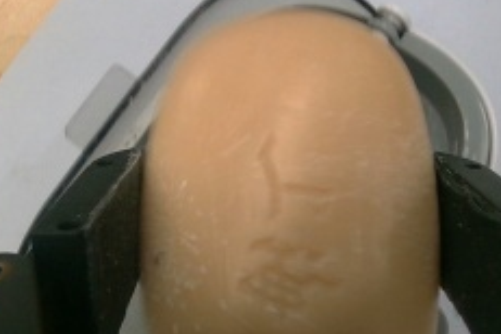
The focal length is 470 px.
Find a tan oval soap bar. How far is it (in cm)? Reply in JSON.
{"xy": [289, 217], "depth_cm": 8.1}
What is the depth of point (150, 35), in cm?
18.2
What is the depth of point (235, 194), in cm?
8.3
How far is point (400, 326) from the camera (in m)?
0.086
